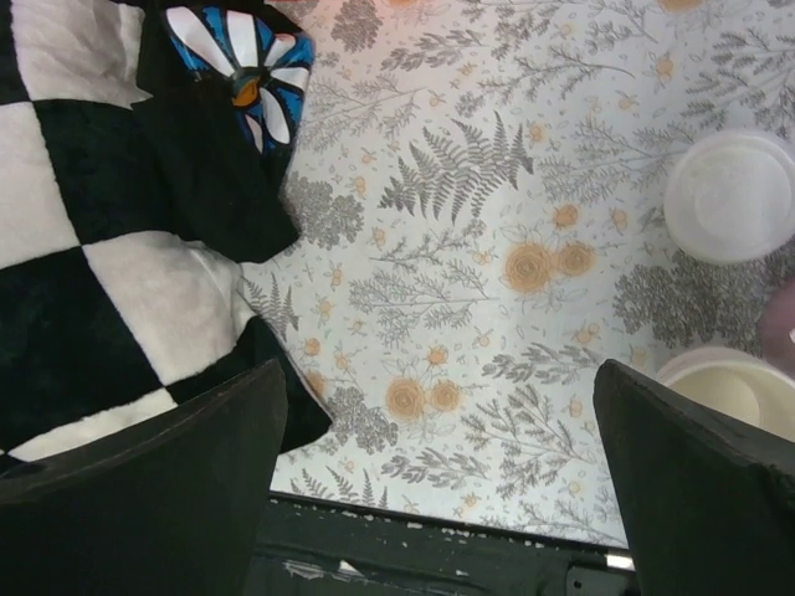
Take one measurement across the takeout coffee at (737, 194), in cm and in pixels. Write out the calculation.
Real size ≈ 9.3 cm
Edge pixels: (737, 129), (737, 262)
Apparent size = 262 − 129 = 133 px
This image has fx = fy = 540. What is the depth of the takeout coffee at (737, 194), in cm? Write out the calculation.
Distance from the camera = focal length × real size / apparent size = 540 × 9.3 / 133 = 37.8 cm
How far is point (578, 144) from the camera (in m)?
0.47
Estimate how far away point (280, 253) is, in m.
0.58
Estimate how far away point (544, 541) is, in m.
0.47
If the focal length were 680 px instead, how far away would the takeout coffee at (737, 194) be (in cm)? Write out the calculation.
Distance from the camera = focal length × real size / apparent size = 680 × 9.3 / 133 = 47.5 cm
